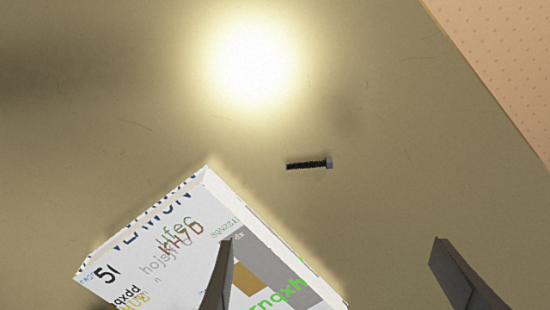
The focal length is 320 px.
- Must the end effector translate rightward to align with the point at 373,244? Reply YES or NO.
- YES
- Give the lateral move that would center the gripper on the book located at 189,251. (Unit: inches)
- left by 3.2 in
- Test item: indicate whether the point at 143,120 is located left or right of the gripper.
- left
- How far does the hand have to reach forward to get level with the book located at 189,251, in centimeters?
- 4.9 cm
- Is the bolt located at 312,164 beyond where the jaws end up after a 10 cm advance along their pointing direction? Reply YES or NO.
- NO
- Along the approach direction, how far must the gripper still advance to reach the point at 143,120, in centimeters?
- 7.1 cm
